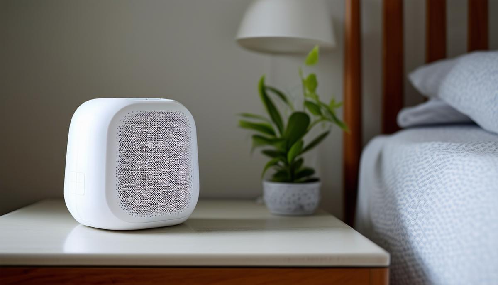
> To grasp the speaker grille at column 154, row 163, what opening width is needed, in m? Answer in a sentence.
The physical width of the speaker grille at column 154, row 163 comes out to 0.093 m.
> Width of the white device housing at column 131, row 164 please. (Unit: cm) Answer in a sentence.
For the white device housing at column 131, row 164, the width is 17.8 cm.
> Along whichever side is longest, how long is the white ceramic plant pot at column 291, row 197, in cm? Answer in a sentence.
The overall length of the white ceramic plant pot at column 291, row 197 works out to 8.3 cm.
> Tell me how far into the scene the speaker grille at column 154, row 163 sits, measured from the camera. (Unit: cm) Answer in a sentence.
Looking through the camera, the speaker grille at column 154, row 163 is about 84.4 cm away.
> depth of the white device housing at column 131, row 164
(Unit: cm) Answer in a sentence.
The white device housing at column 131, row 164 is at a depth of 83.3 cm.
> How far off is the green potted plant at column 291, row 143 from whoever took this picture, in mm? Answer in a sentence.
The green potted plant at column 291, row 143 has a depth from the camera of 997 mm.
